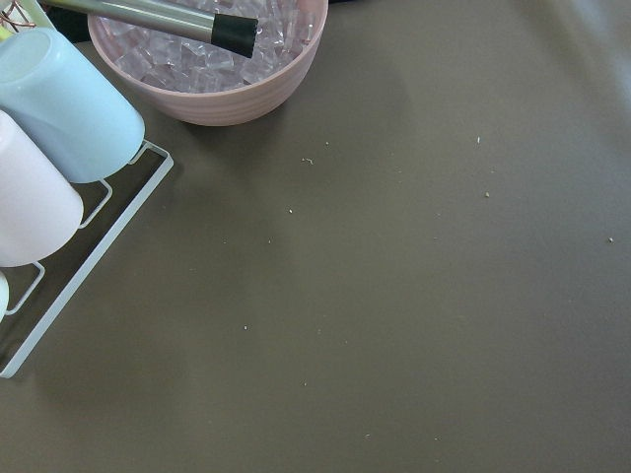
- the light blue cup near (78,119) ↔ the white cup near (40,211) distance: 2.5 inches
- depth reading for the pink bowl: 14.6 inches
